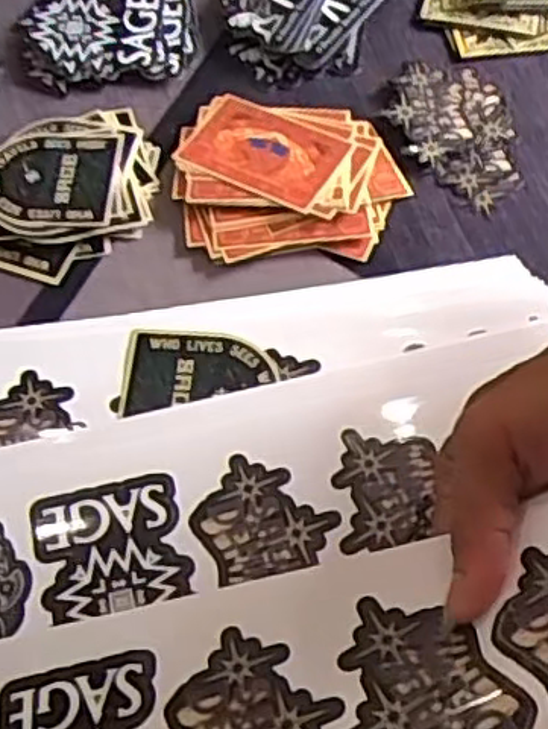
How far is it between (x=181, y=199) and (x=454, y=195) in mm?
139

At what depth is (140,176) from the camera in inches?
18.95

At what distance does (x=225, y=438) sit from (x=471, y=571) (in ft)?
0.426

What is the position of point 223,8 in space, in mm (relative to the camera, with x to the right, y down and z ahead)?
(-27, -200, 531)

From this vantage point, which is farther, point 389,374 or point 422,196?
point 422,196

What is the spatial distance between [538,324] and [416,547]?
14.1 cm

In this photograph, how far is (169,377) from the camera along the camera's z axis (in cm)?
40.1

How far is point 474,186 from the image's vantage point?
0.473 meters

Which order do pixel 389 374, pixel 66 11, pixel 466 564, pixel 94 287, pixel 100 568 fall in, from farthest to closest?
pixel 66 11 → pixel 94 287 → pixel 389 374 → pixel 100 568 → pixel 466 564

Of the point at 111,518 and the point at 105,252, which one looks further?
the point at 105,252

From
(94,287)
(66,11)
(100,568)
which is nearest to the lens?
(100,568)

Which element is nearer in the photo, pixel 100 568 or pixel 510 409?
pixel 510 409

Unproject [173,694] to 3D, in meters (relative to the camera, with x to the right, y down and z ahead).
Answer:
(-0.033, 0.109, 0.299)

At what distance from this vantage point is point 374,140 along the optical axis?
0.482 m

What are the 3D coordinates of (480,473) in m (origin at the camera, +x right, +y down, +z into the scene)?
(0.066, 0.035, 0.287)

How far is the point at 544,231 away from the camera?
1.510 feet

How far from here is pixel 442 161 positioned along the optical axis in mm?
479

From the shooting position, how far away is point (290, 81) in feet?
1.685

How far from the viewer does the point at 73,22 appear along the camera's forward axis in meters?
0.526

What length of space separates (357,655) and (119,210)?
10.36 inches

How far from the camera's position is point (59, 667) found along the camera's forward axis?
1.041ft

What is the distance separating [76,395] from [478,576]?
194 millimetres

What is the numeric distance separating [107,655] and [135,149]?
10.78 inches
